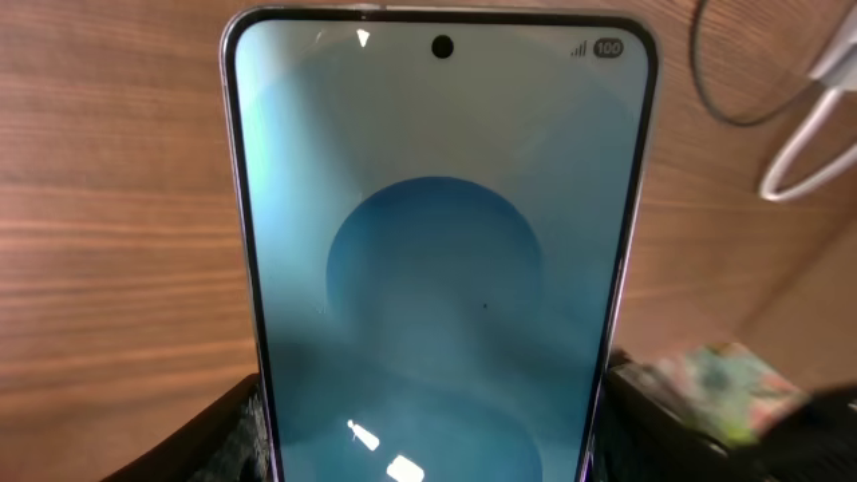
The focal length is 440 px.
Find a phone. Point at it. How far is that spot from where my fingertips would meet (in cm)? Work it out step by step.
Where the fingertips would meet: at (425, 395), depth ≈ 9.5 cm
Phone: at (438, 127), depth ≈ 7.6 cm
Forward = object depth − fingertip depth = 7.6 − 9.5 = -1.9 cm
Right of the fingertips ≈ 0.3 cm
Down from the fingertips ≈ -5.4 cm
Total distance = √(forward² + right² + down²) = √((-1.9)² + 0.3² + (-5.4)²) = 5.7 cm
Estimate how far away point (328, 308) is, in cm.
8.6
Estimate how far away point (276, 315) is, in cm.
8.6
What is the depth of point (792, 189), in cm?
45.5
